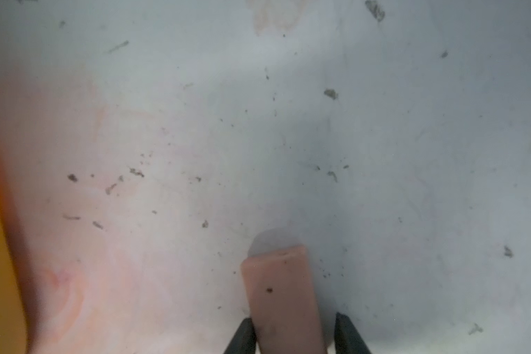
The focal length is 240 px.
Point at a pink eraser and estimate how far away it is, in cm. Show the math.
Pixel: (276, 272)
Endpoints: (252, 321), (317, 307)
Apparent size = sqrt((317 - 252)**2 + (321 - 307)**2) = 66 px
Physical size ~ 2.5 cm
Distance from the camera = focal length * physical size / apparent size = 240 * 2.5 / 66 = 9.1 cm
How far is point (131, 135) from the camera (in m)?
0.09
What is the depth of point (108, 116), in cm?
9.3
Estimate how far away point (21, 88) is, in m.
0.09
